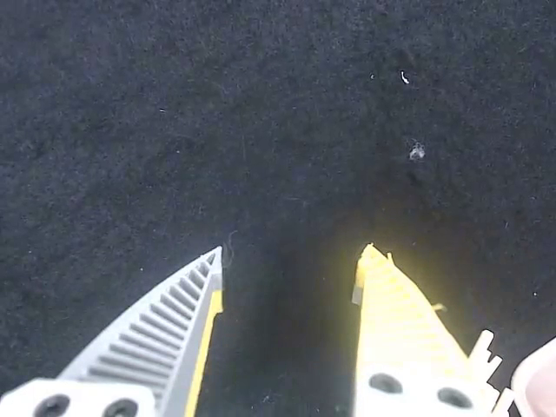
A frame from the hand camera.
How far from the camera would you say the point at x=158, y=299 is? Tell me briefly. Estimated at 0.104 m.
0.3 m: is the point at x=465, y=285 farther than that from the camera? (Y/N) N
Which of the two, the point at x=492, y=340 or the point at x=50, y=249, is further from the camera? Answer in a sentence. The point at x=492, y=340 is further.
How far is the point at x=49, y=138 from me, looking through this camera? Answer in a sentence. Its depth is about 0.170 m.
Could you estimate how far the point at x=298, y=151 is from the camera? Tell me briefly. Approximately 0.190 m.
